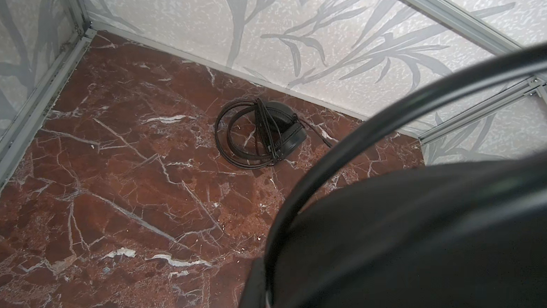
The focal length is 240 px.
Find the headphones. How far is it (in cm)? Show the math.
Location: (282, 117)
Endpoints: (222, 155), (288, 107)
Span in pixels = sqrt((288 - 222)^2 + (155 - 107)^2) = 82 px
Physical span: about 20.4 cm
Depth = focal length * physical span / span in pixels = 240 * 20.4 / 82 = 59.7 cm
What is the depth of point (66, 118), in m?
0.497
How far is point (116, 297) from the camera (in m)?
0.414
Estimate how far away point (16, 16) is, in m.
0.452
